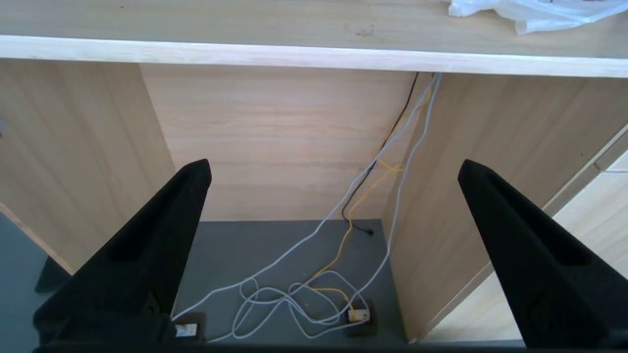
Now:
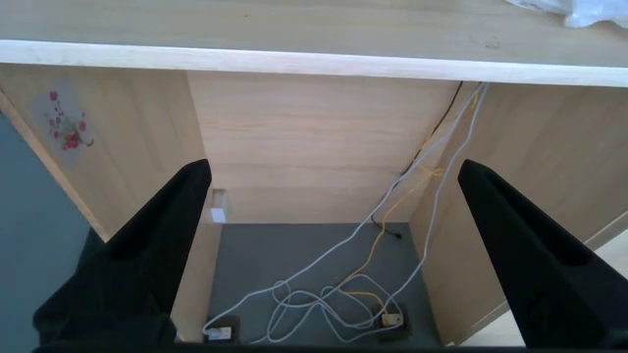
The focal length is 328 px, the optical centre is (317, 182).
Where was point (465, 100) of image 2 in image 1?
[420, 94]
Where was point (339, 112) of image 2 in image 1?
[296, 107]
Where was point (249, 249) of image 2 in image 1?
[219, 246]
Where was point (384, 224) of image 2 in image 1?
[350, 220]
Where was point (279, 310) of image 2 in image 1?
[245, 306]
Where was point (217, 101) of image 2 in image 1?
[173, 97]
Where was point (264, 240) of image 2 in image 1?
[234, 237]
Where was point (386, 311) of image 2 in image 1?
[351, 307]
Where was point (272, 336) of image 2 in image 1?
[237, 333]
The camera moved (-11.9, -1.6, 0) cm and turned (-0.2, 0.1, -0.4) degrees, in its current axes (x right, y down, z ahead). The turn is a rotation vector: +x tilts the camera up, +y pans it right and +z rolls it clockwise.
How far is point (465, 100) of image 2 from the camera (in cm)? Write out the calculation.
In image 1: (420, 94)
Lens distortion: small
With the camera's turn undone = (420, 94) rotated by (0.2, -0.1, 0.4) degrees = (420, 94)
Shift in x = 420 - 465 = -45 px
Pixels from centre = 420 - 317 = 103 px
Depth = (focal length * move right - pixels from centre * move ahead) / shift = (328 * (-11.9) - 103 * 0) / (-45) = (-3903.2 - 0) / (-45) = -3903.2 / (-45) = 86.7 cm
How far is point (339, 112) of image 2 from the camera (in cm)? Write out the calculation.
In image 1: (296, 107)
Lens distortion: small
With the camera's turn undone = (296, 107) rotated by (0.2, -0.1, 0.4) degrees = (296, 106)
Shift in x = 296 - 339 = -43 px
Pixels from centre = 296 - 317 = -21 px
Depth = (focal length * move right - pixels from centre * move ahead) / shift = (328 * (-11.9) - (-21) * 0) / (-43) = (-3903.2 - 0) / (-43) = -3903.2 / (-43) = 90.8 cm
